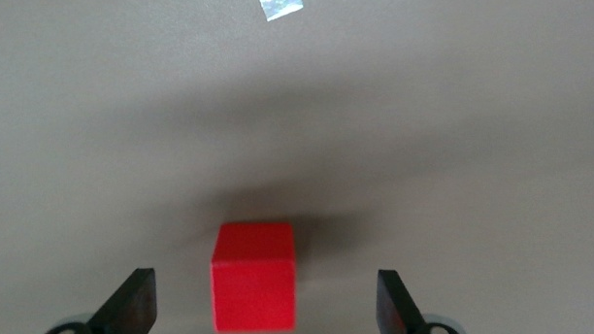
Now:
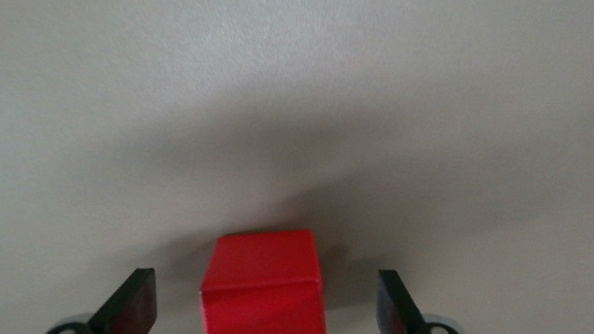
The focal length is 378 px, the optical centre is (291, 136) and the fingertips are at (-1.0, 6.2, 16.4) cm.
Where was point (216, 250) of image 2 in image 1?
[221, 233]
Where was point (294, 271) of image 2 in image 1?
[279, 253]
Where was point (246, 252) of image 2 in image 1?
[244, 236]
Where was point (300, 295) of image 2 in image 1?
[282, 270]
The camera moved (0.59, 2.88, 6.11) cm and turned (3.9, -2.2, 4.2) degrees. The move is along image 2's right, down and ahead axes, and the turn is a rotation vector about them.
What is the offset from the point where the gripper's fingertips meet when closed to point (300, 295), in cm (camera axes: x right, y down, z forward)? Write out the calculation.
Same point in image 1: (282, 270)
Lens distortion: small
Corrected for the turn = (282, 270) rotated by (-3.9, 2.2, -4.2) degrees = (308, 300)
Disparity in x = 308 - 300 = 8 px, too small to triangulate
Estimated depth ~ 14.7 cm
Right of the camera = (x - centre x) * depth / focal length = (300 - 291) * 14.7 / 378 = 0.3 cm
Down from the camera = (y - centre y) * depth / focal length = (295 - 136) * 14.7 / 378 = 6.2 cm
From the fingertips = (right, down, depth) - fingertips = (0.3, 6.2, 14.7) - (-1.0, 6.2, 16.4) = (1.3, 0.0, -1.7) cm
Between the fingers? yes
